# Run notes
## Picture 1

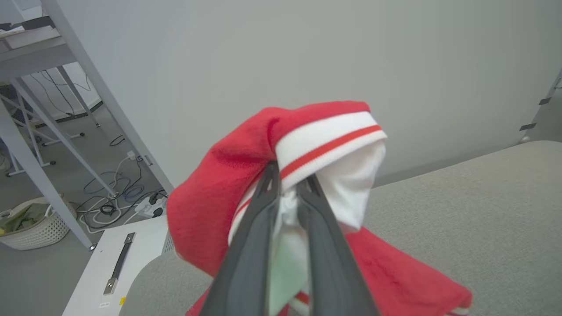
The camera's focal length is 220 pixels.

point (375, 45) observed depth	465 millimeters
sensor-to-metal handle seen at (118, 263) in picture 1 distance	641 millimeters
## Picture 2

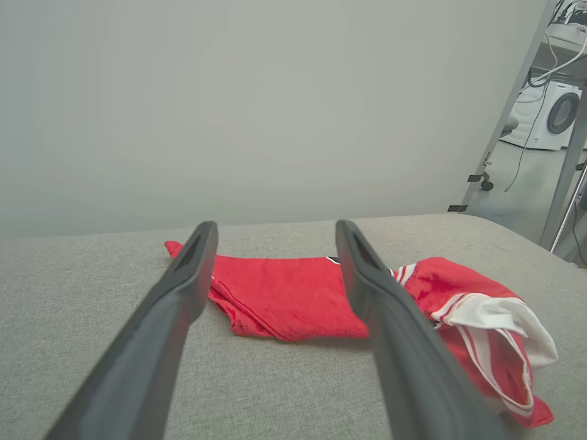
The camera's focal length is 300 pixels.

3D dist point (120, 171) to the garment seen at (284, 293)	463 millimeters
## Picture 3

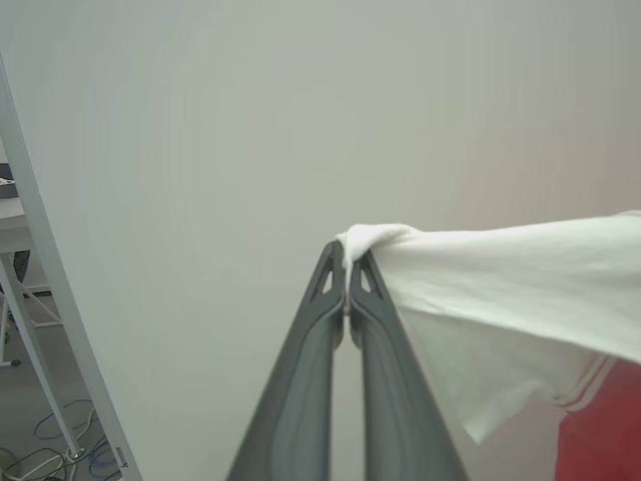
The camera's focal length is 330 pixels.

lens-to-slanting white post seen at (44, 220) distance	259 millimeters
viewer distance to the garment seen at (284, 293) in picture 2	306 millimeters
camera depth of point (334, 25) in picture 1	433 millimeters
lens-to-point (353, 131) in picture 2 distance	672 millimeters
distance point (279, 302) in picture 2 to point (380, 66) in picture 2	544 millimeters
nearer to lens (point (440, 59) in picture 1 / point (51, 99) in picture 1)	point (440, 59) in picture 1
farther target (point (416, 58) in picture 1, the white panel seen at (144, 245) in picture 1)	the white panel seen at (144, 245) in picture 1
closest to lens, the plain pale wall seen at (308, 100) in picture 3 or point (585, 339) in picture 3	point (585, 339) in picture 3
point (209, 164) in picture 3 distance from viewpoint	275 millimeters
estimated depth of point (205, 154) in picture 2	603 millimeters
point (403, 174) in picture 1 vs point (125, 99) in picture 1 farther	point (403, 174) in picture 1
